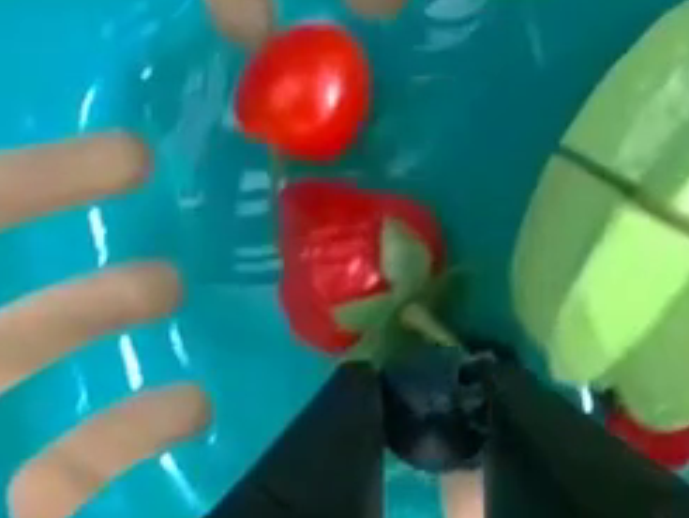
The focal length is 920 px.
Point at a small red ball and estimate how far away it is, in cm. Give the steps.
Location: (302, 85)
Edges: (302, 26), (302, 161)
Span in the image = 161 - 26 = 135 px
Physical span ~ 2.4 cm
Distance from the camera = focal length * physical span / span in the image = 920 * 2.4 / 135 = 16.4 cm
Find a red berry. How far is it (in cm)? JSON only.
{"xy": [341, 260], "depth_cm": 16.2}
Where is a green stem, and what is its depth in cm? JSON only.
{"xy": [411, 322], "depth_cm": 16.4}
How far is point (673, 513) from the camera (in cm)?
6.8
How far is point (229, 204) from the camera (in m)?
0.19
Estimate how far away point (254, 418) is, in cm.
19.5
